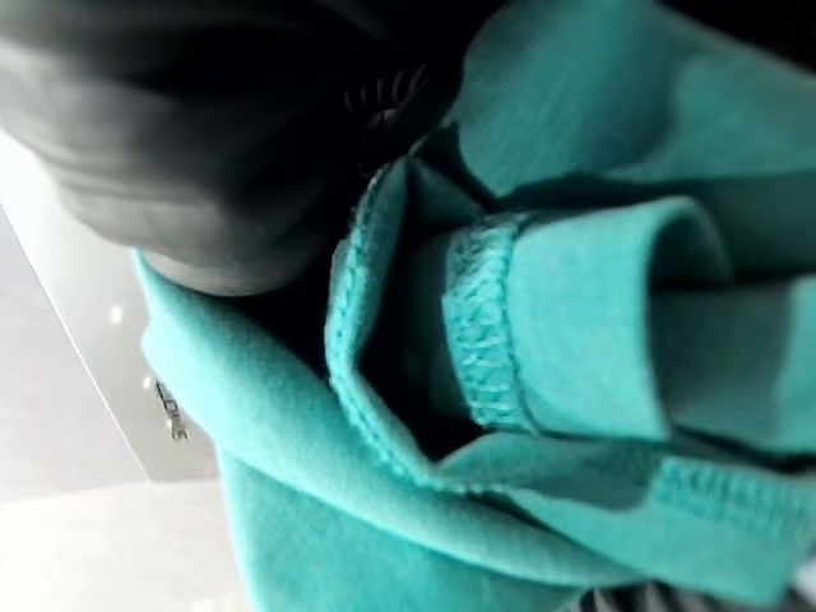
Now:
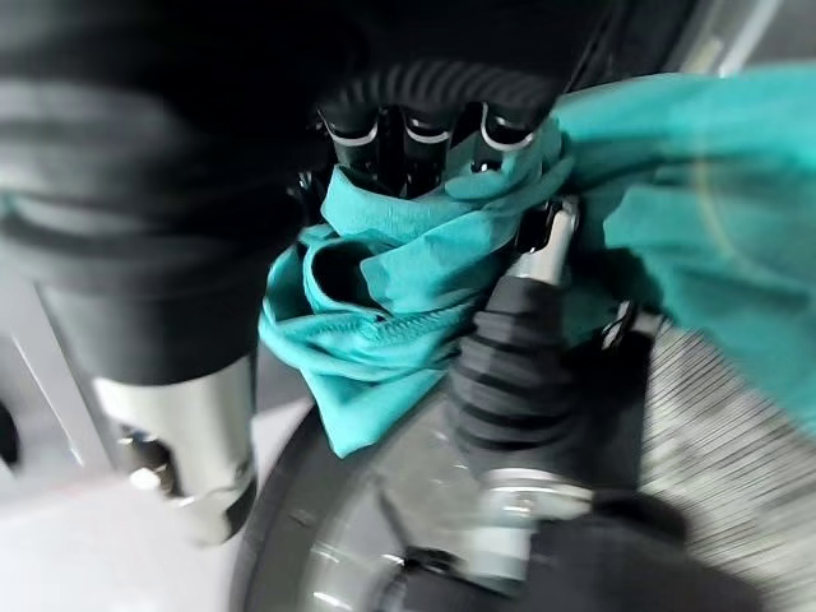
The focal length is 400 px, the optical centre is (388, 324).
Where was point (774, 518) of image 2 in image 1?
out of view
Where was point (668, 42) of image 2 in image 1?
out of view
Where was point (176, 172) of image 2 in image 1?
on the gripper
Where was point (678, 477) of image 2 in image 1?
out of view
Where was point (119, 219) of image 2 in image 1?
moved
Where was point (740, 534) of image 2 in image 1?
out of view
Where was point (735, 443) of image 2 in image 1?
out of view
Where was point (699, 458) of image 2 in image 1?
out of view
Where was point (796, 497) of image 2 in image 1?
out of view
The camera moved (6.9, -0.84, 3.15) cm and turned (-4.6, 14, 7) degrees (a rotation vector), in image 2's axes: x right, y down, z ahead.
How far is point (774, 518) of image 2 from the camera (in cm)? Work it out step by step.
Same point in image 1: out of view, so can't triangulate
Depth by eye ≈ 52.1 cm
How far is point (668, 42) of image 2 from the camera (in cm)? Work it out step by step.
Same point in image 1: out of view, so can't triangulate
Depth by eye ≈ 27.7 cm
